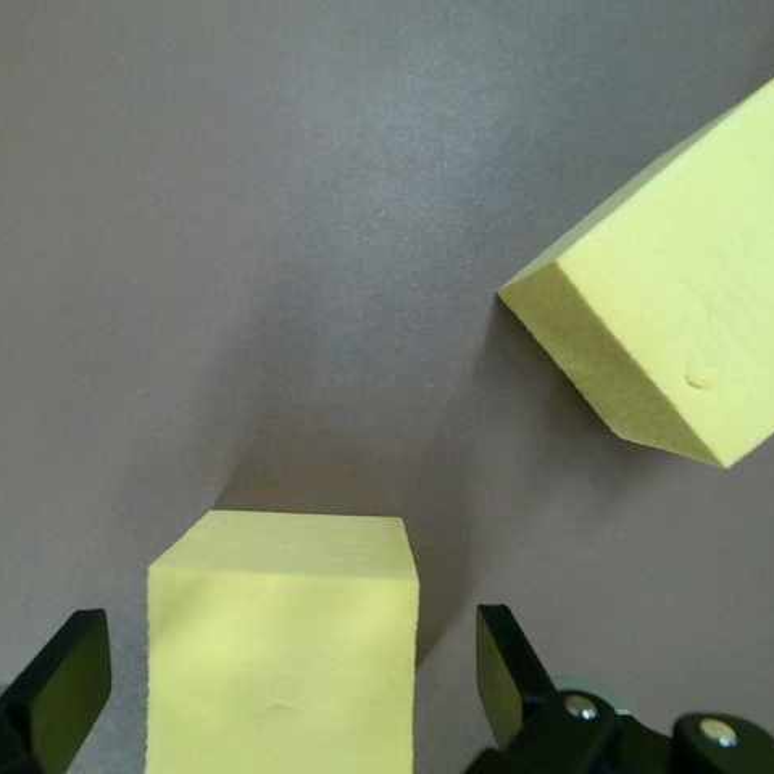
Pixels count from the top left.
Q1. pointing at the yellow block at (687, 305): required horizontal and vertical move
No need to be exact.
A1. Right: 3 inches and up: 3 inches.

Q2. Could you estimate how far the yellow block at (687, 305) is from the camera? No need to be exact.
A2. 5 inches.

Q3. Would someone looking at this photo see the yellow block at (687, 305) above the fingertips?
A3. Yes.

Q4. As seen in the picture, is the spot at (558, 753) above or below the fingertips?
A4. Below.

